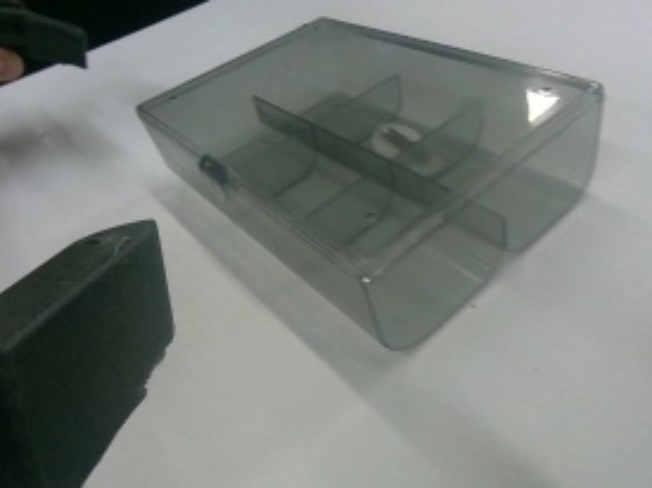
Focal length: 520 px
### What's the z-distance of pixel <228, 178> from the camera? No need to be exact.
~21 centimetres.

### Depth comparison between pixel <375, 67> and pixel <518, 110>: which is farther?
Pixel <375, 67>.

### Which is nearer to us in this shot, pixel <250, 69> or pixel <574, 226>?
Pixel <574, 226>.

